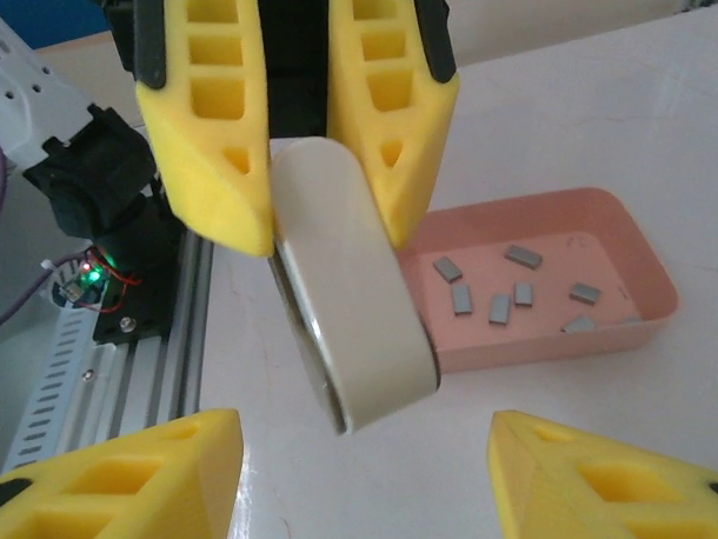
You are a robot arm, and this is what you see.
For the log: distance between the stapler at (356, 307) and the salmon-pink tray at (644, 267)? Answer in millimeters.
About 307 millimeters
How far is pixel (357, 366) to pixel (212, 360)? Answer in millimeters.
About 313 millimeters
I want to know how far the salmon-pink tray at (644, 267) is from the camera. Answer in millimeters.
About 324 millimeters
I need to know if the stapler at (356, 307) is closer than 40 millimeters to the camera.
No
